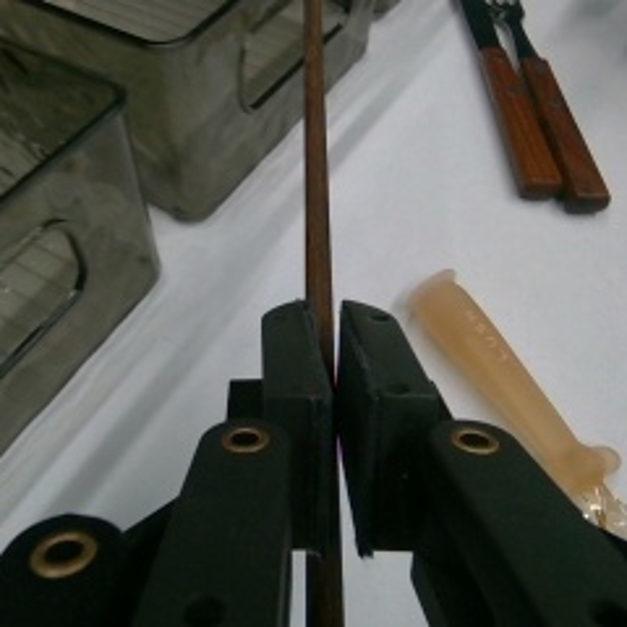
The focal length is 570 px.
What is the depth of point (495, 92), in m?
0.26
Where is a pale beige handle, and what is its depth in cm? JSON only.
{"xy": [448, 314], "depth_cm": 18.6}
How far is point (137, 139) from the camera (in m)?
0.20
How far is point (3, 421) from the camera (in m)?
0.17
